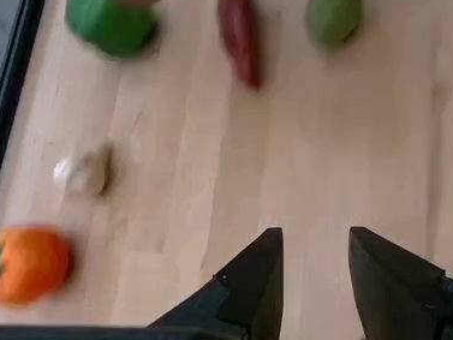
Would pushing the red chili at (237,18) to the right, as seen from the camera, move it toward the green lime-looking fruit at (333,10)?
yes
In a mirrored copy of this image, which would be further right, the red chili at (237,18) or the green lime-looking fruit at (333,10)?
the red chili
